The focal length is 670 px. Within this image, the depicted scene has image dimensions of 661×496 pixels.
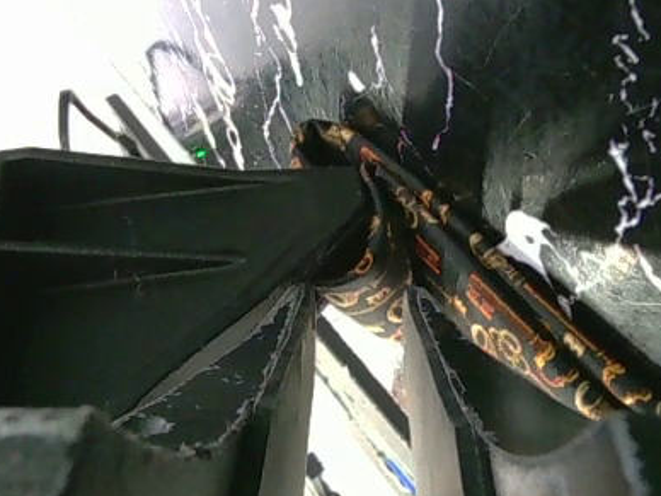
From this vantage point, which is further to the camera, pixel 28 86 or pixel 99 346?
pixel 28 86

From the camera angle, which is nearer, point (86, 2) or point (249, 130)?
point (249, 130)

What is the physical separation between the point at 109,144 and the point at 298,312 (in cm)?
47.4

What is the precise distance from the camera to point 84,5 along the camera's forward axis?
423mm

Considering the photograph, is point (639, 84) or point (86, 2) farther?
point (86, 2)

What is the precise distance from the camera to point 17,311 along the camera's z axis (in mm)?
135

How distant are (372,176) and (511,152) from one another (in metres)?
0.051

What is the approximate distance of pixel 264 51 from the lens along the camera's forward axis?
197 millimetres

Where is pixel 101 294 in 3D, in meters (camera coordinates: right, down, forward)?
(-0.047, 0.009, 0.140)

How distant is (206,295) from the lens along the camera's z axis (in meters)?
0.141

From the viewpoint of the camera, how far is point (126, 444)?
41 millimetres

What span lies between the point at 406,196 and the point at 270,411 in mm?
86

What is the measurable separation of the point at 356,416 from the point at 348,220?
0.930 ft

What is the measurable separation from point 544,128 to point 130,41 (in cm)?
30.7

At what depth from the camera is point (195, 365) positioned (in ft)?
0.433

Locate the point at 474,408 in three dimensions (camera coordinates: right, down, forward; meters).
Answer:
(0.017, 0.019, 0.080)

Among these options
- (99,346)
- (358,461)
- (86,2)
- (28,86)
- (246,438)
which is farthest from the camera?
(28,86)

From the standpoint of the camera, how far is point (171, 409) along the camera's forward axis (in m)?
0.081

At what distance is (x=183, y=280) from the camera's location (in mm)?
142

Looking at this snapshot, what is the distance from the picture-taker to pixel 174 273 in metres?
0.143

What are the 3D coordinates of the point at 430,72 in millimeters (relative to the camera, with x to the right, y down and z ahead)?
(19, -34, 127)

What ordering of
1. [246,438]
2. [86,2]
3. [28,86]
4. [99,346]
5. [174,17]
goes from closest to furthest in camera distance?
[246,438], [99,346], [174,17], [86,2], [28,86]
